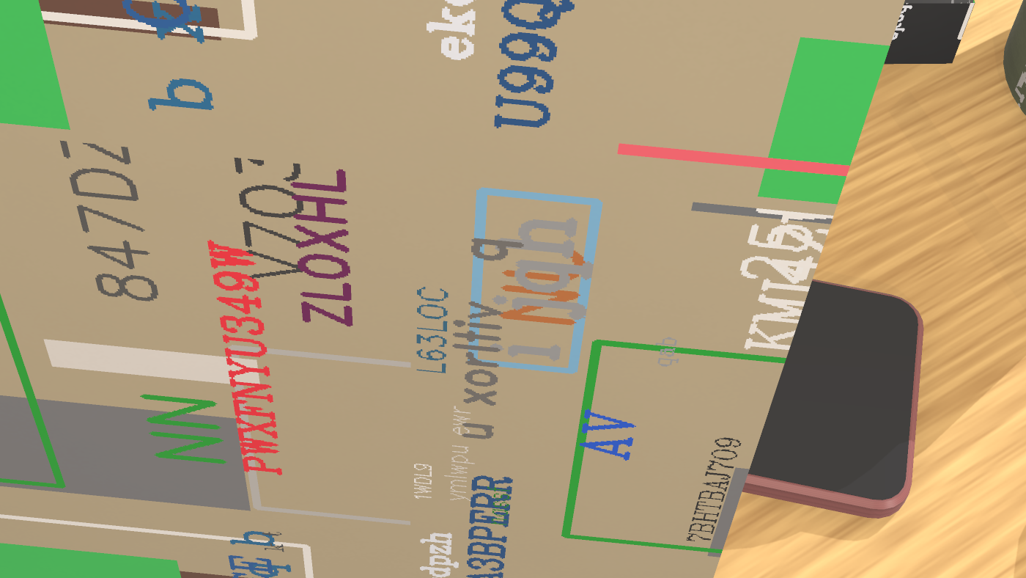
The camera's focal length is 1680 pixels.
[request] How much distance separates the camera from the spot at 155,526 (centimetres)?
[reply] Maybe 31.3 cm.
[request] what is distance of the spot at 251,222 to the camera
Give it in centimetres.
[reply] Looks like 23.5 cm.
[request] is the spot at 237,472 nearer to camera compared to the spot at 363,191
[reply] No.
